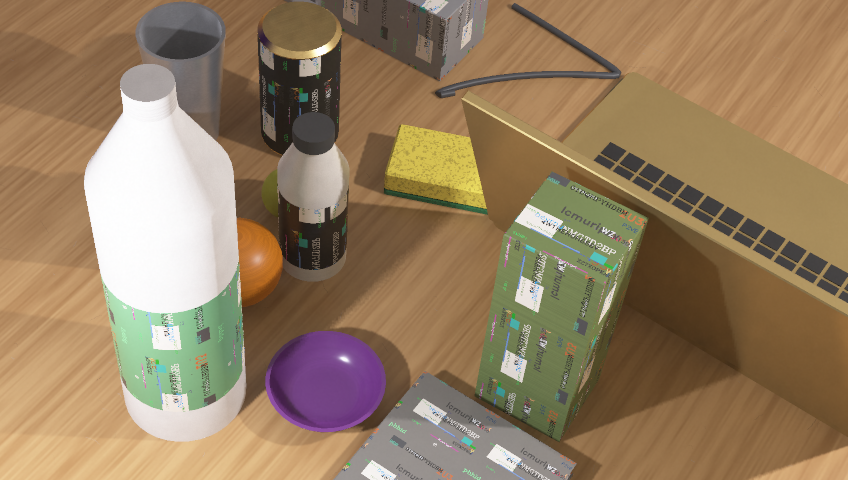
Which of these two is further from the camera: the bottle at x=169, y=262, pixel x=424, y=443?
Pixel x=424, y=443.
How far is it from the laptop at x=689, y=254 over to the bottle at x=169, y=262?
Roughly 13.3 in.
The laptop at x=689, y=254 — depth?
Roughly 35.2 in.
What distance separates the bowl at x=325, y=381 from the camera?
Roughly 39.2 in.
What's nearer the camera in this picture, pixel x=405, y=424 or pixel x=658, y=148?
Pixel x=405, y=424.
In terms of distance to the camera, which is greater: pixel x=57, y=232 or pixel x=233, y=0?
Pixel x=233, y=0.
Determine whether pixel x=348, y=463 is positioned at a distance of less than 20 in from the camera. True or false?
False.
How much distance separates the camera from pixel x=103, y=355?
Roughly 39.4 in.
